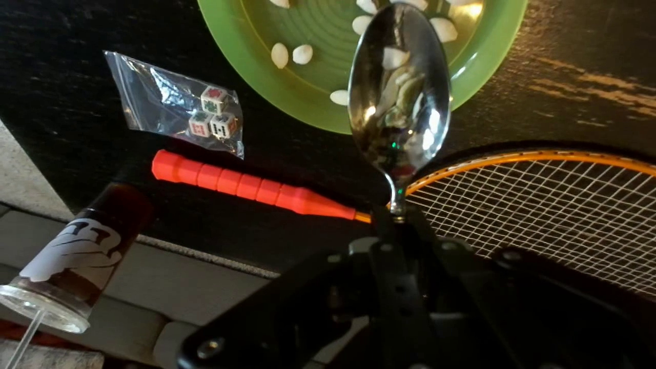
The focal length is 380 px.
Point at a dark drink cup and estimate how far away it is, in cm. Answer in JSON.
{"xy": [77, 255], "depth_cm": 36.6}
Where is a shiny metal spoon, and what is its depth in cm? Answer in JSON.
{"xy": [402, 148], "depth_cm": 15.6}
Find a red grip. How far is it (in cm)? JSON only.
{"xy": [230, 182], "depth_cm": 35.7}
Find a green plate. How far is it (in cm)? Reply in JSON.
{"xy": [302, 111], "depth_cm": 28.2}
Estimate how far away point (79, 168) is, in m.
0.452
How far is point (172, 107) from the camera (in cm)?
32.3
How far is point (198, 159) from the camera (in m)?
0.374
